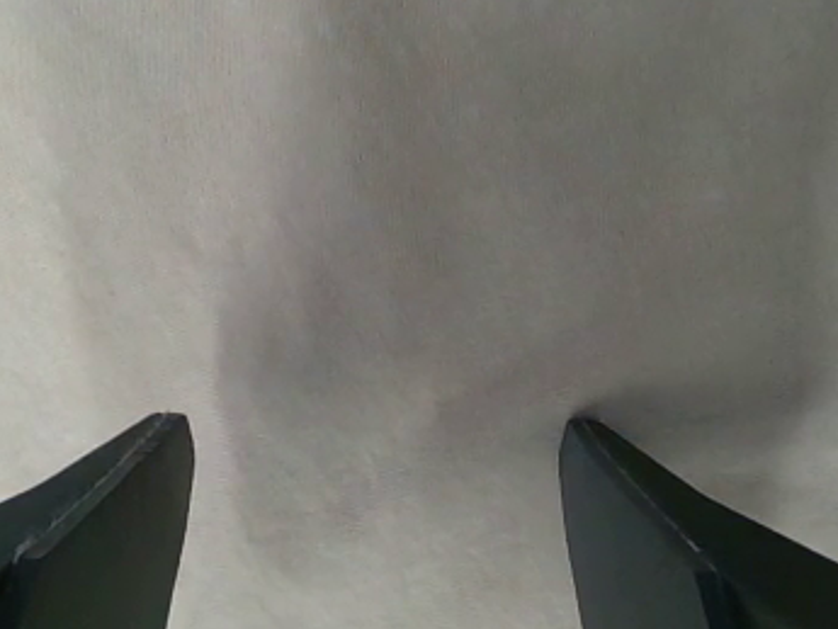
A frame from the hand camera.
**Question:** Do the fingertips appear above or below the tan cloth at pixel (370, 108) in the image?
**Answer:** below

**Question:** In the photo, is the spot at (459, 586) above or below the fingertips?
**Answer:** below

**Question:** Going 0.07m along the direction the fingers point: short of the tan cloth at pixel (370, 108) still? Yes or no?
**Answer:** no

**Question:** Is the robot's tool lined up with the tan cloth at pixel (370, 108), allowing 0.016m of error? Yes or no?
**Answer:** no

